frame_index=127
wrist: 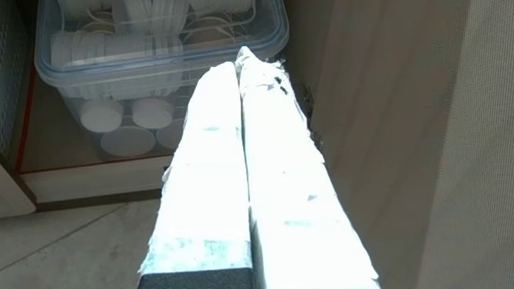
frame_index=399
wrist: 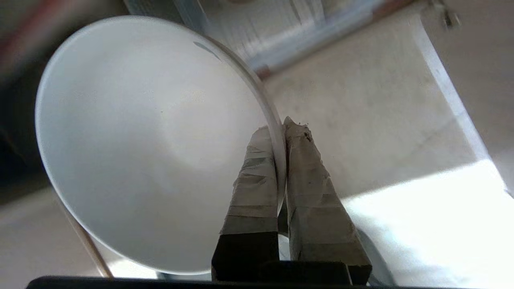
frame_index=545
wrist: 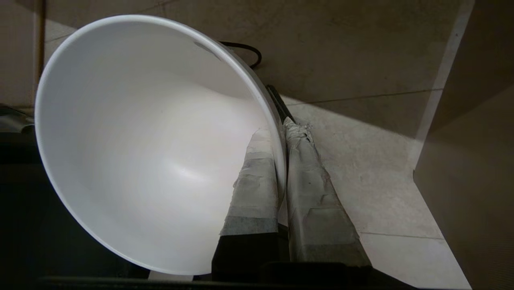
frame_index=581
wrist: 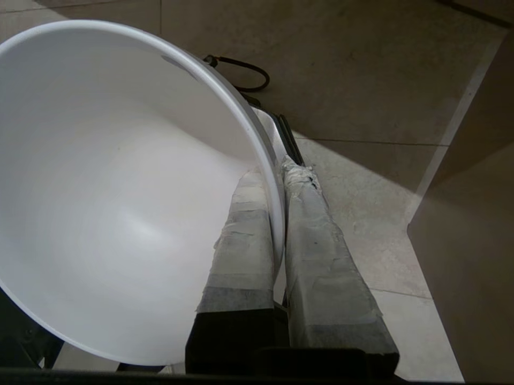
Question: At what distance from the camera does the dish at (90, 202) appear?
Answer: It's roughly 6.4 in from the lens.

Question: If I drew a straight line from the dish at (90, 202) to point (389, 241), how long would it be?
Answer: Estimated: 29.1 in.

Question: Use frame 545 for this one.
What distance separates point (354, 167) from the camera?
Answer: I'd say 25.1 in.

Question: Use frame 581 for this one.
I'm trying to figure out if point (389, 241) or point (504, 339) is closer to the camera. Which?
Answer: Pretty sure it's point (504, 339).

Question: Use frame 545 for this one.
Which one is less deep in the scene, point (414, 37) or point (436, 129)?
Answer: Point (436, 129) is closer to the camera.

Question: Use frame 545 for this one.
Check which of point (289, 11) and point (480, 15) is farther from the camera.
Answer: Point (289, 11) is more distant.

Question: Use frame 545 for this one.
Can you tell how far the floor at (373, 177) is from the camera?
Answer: Looks like 24.6 in.

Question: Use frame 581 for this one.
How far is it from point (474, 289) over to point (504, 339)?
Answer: I'd say 3.0 in.

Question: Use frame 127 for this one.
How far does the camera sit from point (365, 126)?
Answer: Roughly 18.7 in.

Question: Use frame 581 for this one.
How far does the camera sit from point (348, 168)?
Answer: That's 31.1 in.

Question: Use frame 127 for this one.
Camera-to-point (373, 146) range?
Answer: It's roughly 18.4 in from the lens.

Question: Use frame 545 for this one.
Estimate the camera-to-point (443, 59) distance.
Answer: Looks like 20.9 in.

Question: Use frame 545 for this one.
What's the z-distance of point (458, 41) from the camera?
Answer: That's 20.3 in.

